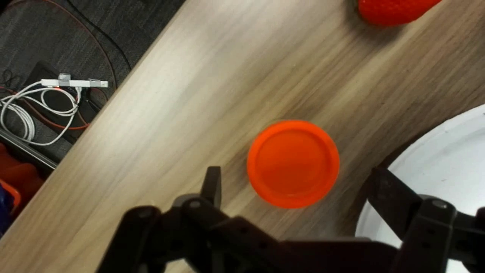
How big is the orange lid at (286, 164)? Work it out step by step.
Actual size ≈ 5.1 cm
Edges: (247, 164), (339, 164)
Size in the image = 339 − 247 = 92 px
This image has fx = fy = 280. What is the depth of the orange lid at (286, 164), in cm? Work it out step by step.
Distance from the camera = focal length × actual size ÷ size in the image = 280 × 5.1 ÷ 92 = 15.5 cm
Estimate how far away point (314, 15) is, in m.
0.187
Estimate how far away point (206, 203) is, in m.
0.115
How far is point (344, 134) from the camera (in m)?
0.205
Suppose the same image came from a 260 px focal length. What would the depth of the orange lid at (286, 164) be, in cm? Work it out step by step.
Distance from the camera = focal length × actual size ÷ size in the image = 260 × 5.1 ÷ 92 = 14.4 cm
